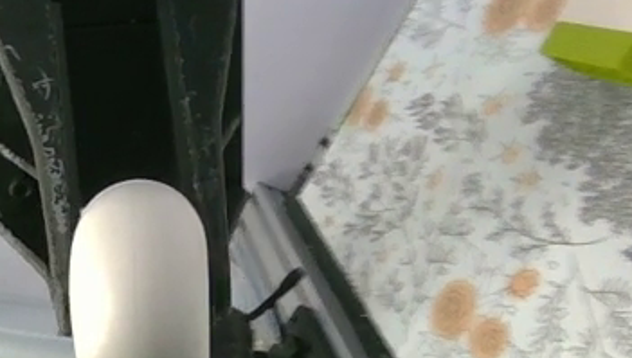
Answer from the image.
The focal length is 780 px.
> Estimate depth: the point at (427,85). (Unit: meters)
0.648 m
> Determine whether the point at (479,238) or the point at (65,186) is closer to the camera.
the point at (65,186)
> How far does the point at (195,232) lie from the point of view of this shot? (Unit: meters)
0.130 m
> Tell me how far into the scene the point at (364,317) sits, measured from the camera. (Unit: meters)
0.601 m
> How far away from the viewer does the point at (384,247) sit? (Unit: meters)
0.614 m
